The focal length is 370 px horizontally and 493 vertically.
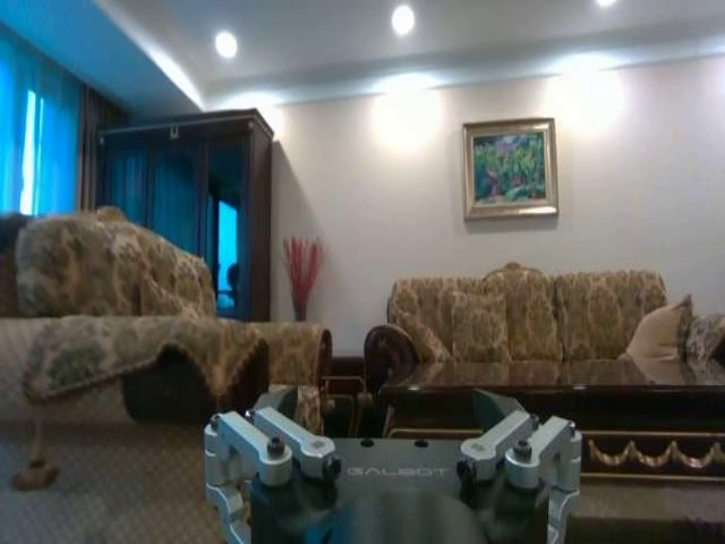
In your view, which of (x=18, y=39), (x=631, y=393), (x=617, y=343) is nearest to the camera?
(x=631, y=393)

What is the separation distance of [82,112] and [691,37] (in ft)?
17.840

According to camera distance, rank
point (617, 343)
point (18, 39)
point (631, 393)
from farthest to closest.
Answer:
point (18, 39)
point (617, 343)
point (631, 393)

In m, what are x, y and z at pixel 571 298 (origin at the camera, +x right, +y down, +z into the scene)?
(1.567, 0.159, 2.806)

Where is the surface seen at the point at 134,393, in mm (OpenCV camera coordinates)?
(-606, 239, 944)

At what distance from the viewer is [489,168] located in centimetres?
328.0

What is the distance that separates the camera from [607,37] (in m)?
3.189

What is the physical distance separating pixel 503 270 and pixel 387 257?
0.994 meters

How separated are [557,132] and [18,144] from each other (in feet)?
14.796

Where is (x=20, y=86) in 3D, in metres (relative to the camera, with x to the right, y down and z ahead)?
(-2.810, -1.114, 2.968)

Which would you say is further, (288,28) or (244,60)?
(244,60)

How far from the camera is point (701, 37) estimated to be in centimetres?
311.7

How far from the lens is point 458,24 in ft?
10.184

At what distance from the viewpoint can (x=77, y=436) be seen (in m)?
1.083

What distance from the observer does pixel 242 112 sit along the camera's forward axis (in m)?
3.161

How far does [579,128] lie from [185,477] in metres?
3.505

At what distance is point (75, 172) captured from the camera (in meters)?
3.325

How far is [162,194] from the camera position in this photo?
3310 millimetres

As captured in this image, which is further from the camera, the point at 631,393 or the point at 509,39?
the point at 509,39

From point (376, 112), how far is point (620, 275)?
7.524 feet

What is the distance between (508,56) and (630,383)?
9.391ft

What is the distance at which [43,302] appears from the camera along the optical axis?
3.805 feet

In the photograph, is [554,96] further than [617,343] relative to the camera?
Yes
